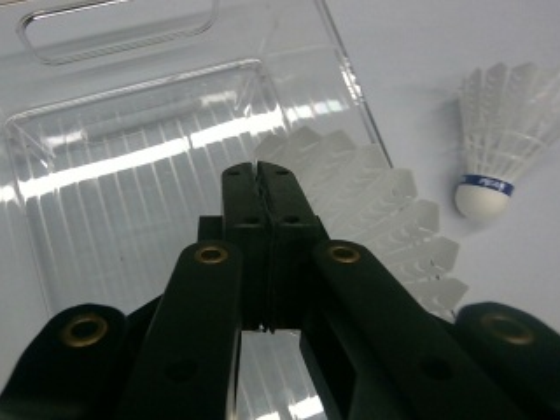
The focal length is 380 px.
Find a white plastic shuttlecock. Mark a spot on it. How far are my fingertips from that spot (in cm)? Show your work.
Where the fingertips would meet: pixel (261, 217), depth ≈ 11.2 cm
White plastic shuttlecock: pixel (525, 102), depth ≈ 19.3 cm
Forward = object depth - fingertip depth = 19.3 - 11.2 = 8.1 cm
Right of the fingertips ≈ 14.3 cm
Down from the fingertips ≈ -5.7 cm
Straight-line distance = √(forward² + right² + down²) = √(8.1² + 14.3² + (-5.7)²) = 17.4 cm
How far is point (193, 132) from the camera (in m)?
0.217
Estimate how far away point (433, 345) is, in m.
0.056
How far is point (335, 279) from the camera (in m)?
0.071
